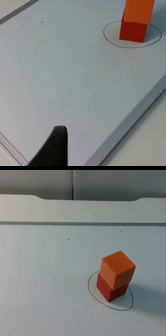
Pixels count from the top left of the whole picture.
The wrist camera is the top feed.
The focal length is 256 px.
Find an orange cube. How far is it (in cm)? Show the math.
Position in the image: (141, 1)
Opposite edges: (123, 10), (151, 15)
Span in the image = √((151 − 123)² + (15 − 10)²) = 28 px
Real span ≈ 5.2 cm
Depth = focal length × real span / span in the image = 256 × 5.2 / 28 = 47.5 cm
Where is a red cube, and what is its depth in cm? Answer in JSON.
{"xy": [133, 31], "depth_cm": 51.4}
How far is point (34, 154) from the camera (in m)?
0.401
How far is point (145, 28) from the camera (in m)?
0.500
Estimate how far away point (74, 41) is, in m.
0.550
